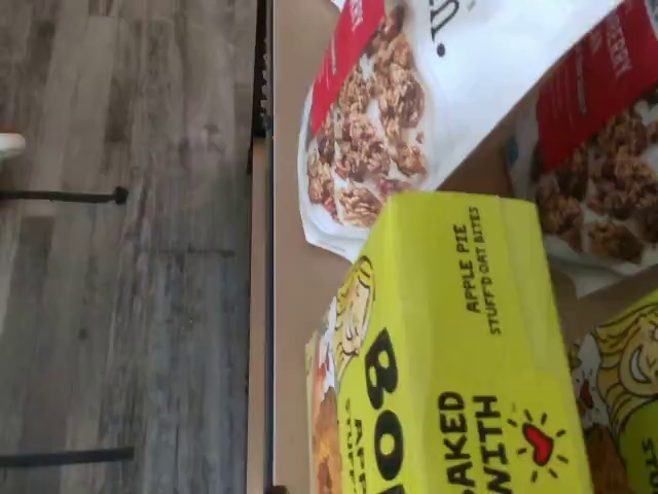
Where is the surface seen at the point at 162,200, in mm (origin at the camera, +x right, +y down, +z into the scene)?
(-331, -110, 1174)

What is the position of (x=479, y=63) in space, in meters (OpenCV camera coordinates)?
(0.048, -0.065, 0.209)

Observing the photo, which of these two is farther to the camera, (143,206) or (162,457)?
(143,206)

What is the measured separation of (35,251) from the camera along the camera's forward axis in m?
1.091

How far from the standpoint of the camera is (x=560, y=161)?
334mm

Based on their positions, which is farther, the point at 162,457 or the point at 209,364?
the point at 209,364

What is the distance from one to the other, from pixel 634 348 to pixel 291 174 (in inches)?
8.25

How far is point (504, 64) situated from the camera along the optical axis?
200 millimetres

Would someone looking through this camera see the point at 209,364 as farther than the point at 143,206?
No

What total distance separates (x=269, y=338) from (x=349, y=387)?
0.439 feet

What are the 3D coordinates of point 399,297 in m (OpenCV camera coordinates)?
(0.017, 0.011, 0.176)

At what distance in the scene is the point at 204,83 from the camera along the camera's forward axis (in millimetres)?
1317

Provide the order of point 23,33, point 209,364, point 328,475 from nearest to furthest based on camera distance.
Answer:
1. point 328,475
2. point 209,364
3. point 23,33

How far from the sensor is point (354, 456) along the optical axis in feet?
0.669

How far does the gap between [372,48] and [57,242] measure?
98.6 cm

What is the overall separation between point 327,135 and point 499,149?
14.4 centimetres

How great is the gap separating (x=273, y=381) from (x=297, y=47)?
22.7 cm

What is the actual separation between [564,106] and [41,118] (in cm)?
114.2

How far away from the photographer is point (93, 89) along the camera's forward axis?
1.269 m

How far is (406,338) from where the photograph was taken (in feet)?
0.556

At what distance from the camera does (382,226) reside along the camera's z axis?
19.4 cm

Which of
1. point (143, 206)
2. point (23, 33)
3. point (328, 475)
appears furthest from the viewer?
point (23, 33)

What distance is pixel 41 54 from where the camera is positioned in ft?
4.238
